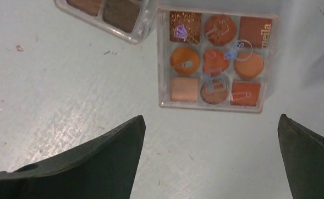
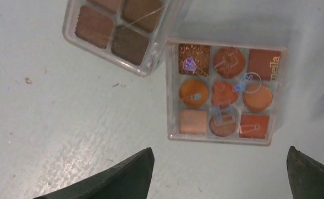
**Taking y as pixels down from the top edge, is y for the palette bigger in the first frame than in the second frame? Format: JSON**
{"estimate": "no"}

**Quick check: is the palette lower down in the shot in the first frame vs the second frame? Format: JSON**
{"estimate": "no"}

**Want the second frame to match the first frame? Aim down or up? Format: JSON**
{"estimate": "down"}

